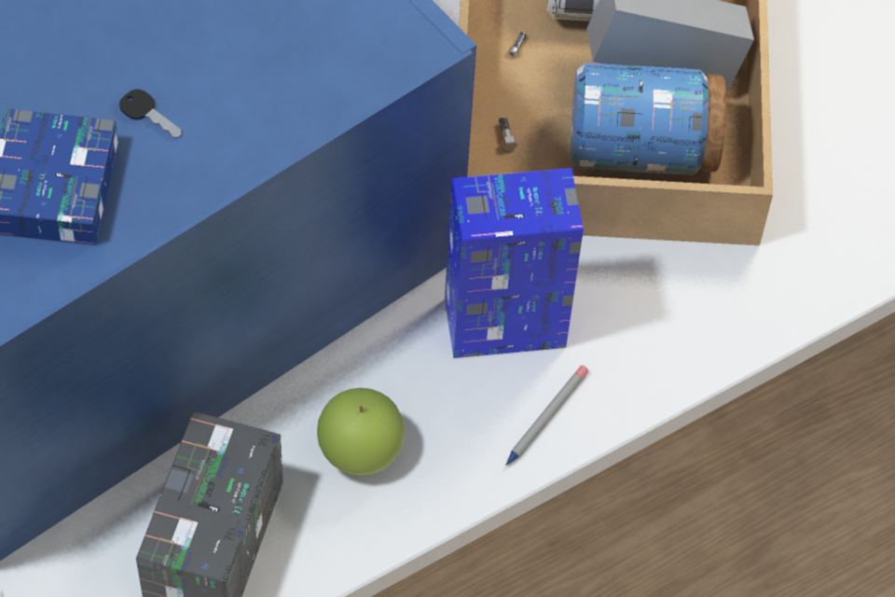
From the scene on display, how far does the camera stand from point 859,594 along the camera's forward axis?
266.5 centimetres

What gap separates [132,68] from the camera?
1765 mm

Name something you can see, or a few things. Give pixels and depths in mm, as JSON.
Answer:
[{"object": "box", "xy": [512, 262], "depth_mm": 1856}, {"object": "block", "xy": [671, 34], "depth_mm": 2045}]

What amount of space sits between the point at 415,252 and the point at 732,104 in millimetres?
338

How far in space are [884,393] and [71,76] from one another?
1.323 meters

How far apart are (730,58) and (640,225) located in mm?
170

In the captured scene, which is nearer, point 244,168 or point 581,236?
point 244,168

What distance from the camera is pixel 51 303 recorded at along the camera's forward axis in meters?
1.658

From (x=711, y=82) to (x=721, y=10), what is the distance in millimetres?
86

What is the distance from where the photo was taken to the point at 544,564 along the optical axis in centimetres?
267.1

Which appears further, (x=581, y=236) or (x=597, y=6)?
(x=597, y=6)

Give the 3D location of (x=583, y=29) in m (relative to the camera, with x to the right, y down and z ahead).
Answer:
(0.119, -0.236, 2.146)

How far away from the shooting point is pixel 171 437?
1.901m

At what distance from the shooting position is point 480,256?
1843 mm

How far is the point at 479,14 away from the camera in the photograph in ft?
7.058

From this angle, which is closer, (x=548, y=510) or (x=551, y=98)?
(x=551, y=98)

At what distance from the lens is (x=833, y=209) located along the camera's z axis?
2058 millimetres

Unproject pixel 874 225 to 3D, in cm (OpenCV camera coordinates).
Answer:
(35.7, -6.1, 205.1)
